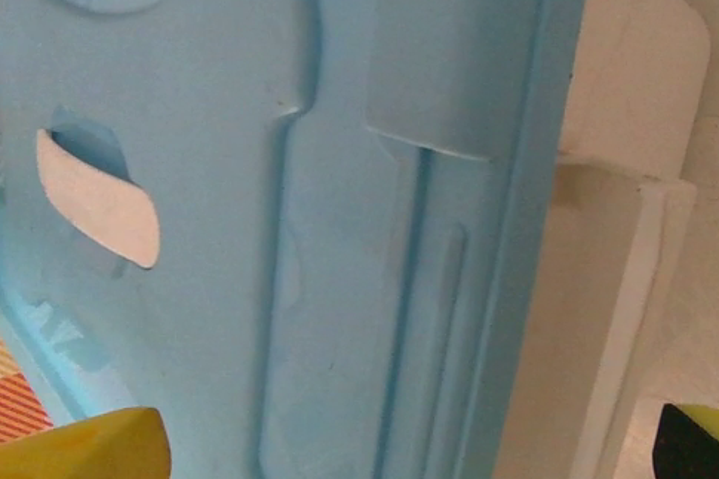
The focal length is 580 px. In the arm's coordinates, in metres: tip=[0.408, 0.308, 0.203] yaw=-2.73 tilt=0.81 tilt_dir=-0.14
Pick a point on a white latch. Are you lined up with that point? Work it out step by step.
White latch: pixel (604, 349)
Going straight down, the gripper lands at: (458, 413)
Offset right in the image ≈ 0.016 m
Offset up in the image ≈ 0.009 m
Image right, in the arm's axes = (cos(yaw), sin(yaw)) = (cos(-2.73), sin(-2.73)) = (-0.916, -0.400)
Image up, in the arm's axes = (-sin(yaw), cos(yaw)) = (0.400, -0.916)
Move = offset right × image right + offset up × image up = 0.016 × (-0.916, -0.400) + 0.009 × (0.400, -0.916) = (-0.011, -0.015) m
Target = tip + move = (0.408, 0.308) + (-0.011, -0.015) = (0.397, 0.293) m
Distance to move = √((-0.011)² + (-0.015)²) = 0.019 m
Lined up (within 0.02 m)? 0.019 < 0.02, so yes
